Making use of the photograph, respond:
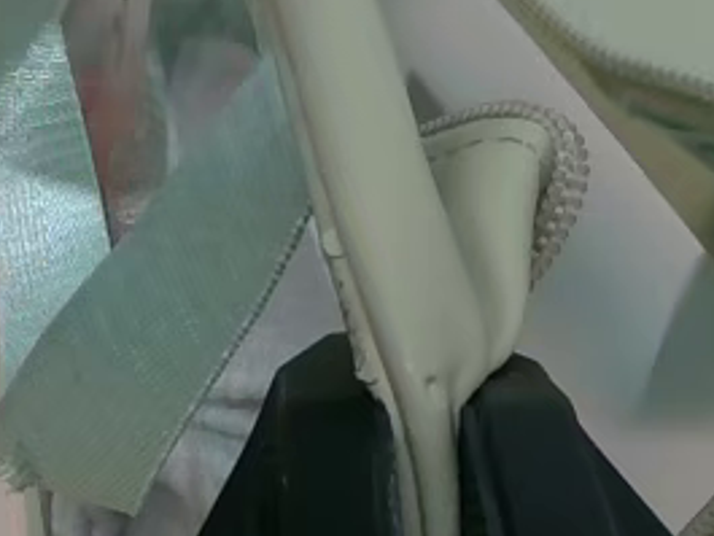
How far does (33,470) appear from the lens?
5.18 inches

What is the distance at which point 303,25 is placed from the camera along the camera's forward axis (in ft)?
0.302

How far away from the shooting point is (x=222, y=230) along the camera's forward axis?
0.357 feet

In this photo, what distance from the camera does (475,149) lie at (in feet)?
0.315

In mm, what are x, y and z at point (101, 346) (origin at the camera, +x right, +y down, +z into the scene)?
(-30, 9, 122)

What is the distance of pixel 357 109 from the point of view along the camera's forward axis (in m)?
0.088

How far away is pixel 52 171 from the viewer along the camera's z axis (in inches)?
8.16

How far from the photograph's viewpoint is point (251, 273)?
4.19 inches

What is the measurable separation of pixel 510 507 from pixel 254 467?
1.7 centimetres

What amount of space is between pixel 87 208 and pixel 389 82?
0.127 m

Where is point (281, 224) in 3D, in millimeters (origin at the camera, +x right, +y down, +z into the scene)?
(-7, -4, 100)

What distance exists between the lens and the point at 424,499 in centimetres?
7.3

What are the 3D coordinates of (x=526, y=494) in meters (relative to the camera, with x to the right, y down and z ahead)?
(0.011, 0.015, 0.069)

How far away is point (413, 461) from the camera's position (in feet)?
0.243

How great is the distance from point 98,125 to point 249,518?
15.2 cm

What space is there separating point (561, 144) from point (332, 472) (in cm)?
4.5
